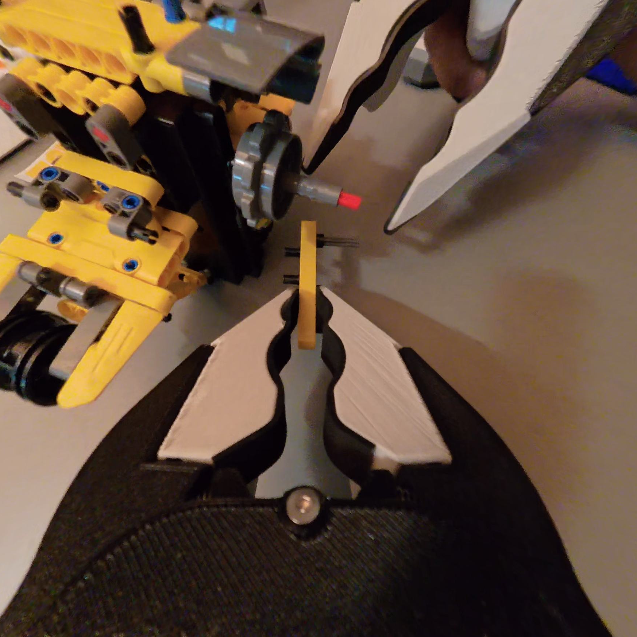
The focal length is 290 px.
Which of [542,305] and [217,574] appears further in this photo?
[542,305]

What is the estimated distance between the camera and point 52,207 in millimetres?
99

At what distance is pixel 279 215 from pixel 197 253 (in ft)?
0.246

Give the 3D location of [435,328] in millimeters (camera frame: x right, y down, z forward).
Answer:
(70, 6, 180)

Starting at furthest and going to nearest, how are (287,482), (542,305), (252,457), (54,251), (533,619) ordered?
(542,305) → (287,482) → (54,251) → (252,457) → (533,619)

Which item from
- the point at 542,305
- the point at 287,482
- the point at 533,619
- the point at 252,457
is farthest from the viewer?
the point at 542,305

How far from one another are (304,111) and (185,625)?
30.4 centimetres

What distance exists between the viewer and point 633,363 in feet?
0.573

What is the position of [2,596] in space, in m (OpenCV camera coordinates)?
(-0.138, 0.121, 0.122)

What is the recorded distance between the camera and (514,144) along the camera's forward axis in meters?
0.242

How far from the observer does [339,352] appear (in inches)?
3.77

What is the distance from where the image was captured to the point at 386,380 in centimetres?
8.4

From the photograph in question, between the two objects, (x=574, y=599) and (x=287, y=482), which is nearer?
(x=574, y=599)

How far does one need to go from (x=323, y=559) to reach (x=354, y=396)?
38 millimetres

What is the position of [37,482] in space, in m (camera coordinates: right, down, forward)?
(-0.139, 0.081, 0.139)

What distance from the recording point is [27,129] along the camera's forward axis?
8.7 centimetres

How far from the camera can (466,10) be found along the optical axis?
0.143 meters

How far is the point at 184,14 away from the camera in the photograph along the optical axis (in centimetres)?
7.9

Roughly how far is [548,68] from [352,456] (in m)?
0.149

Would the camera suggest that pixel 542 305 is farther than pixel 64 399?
Yes

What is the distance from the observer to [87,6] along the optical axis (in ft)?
0.257

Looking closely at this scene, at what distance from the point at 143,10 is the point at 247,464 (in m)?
0.123

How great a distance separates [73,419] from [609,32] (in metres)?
0.278
